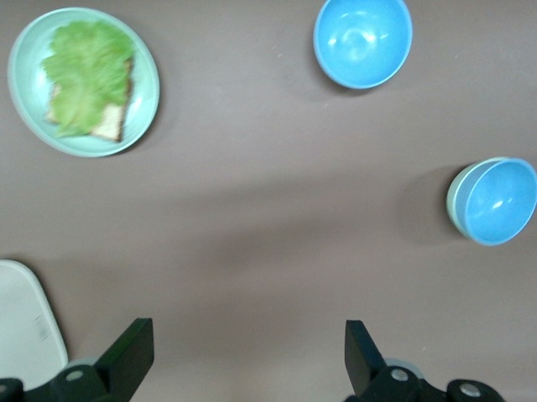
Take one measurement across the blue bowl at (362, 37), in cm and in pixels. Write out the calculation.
Real size ≈ 13.4 cm
Opposite edges: (314, 44), (410, 44)
Size in the image = 410 - 314 = 96 px
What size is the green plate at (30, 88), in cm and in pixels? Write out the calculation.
Real size ≈ 20.4 cm
Opposite edges: (32, 129), (135, 33)
Size in the image = √((135 - 32)² + (129 - 33)²) = 141 px
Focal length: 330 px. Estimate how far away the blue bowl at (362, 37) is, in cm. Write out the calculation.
Distance from the camera = focal length · real size / size in the image = 330 · 13.4 / 96 = 46.1 cm
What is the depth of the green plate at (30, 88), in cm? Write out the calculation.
Distance from the camera = focal length · real size / size in the image = 330 · 20.4 / 141 = 47.7 cm
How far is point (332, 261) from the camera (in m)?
0.561
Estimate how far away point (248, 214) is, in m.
0.532
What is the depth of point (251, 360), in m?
0.595
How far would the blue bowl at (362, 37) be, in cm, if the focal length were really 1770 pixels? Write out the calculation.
Distance from the camera = focal length · real size / size in the image = 1770 · 13.4 / 96 = 247.1 cm
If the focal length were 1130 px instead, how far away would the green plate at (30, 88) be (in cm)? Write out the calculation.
Distance from the camera = focal length · real size / size in the image = 1130 · 20.4 / 141 = 163.5 cm
